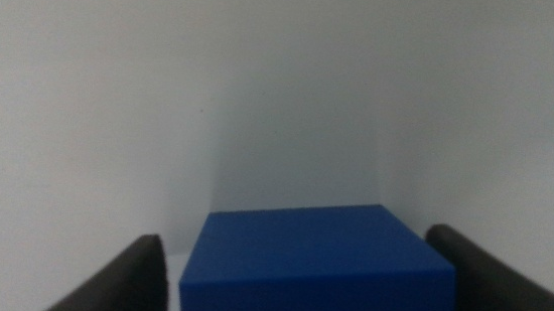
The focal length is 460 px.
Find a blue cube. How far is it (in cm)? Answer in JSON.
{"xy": [319, 269], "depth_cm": 9.6}
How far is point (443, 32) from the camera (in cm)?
14.3
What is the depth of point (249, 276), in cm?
9.3
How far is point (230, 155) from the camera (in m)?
0.142
